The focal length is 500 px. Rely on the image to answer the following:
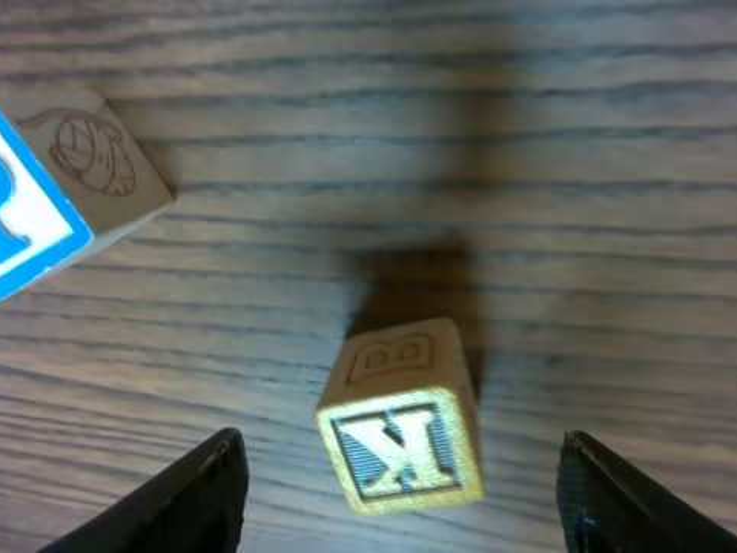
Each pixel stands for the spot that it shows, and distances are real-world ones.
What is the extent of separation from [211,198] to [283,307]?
0.104 feet

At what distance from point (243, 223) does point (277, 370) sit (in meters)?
0.041

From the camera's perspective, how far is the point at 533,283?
0.116 m

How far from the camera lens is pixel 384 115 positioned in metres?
0.107

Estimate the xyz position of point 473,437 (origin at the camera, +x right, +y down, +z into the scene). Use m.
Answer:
(0.021, 0.033, 0.100)

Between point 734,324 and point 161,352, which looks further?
point 161,352

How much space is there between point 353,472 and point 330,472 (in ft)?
0.153

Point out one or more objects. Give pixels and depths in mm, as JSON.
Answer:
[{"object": "yellow block", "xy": [396, 438], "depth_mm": 99}]

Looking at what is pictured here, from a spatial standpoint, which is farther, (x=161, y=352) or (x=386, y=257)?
(x=161, y=352)

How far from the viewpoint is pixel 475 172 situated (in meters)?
0.108

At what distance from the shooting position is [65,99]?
0.103 meters

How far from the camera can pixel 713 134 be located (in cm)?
9.8

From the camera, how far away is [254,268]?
0.412 ft

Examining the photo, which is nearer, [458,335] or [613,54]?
[613,54]

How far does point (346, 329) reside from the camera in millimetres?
127

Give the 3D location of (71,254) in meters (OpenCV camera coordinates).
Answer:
(-0.055, -0.004, 0.096)

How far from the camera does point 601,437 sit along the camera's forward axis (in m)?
0.129

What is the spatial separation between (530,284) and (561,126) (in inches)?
1.43
